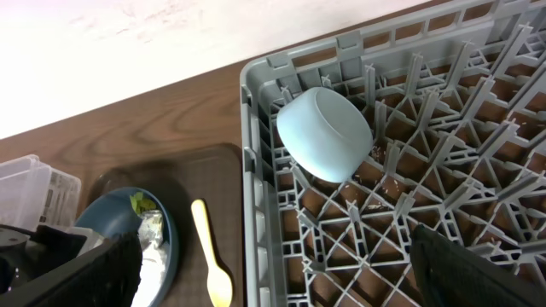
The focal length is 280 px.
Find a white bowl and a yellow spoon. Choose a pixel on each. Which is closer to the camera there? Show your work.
White bowl: pixel (325, 132), depth ~ 29.8 cm
Yellow spoon: pixel (218, 280), depth ~ 36.5 cm
Compare the depths: 29.8 < 36.5
Answer: white bowl
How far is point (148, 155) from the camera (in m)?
0.508
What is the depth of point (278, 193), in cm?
38.2
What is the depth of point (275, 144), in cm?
42.2
